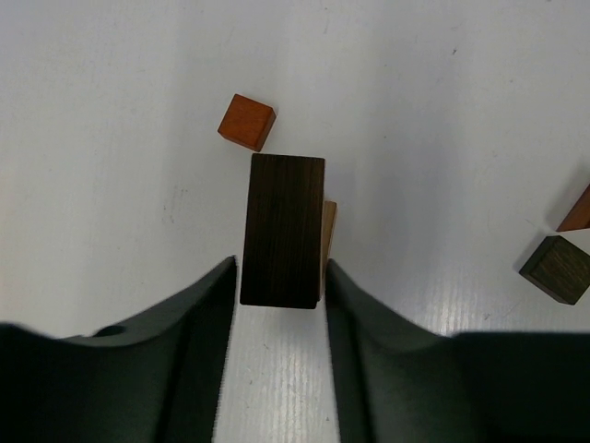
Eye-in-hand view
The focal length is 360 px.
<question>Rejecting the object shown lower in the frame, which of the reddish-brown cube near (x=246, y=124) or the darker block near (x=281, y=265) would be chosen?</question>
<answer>the reddish-brown cube</answer>
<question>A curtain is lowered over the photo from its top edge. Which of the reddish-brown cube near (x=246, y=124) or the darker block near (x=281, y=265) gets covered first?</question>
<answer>the reddish-brown cube</answer>
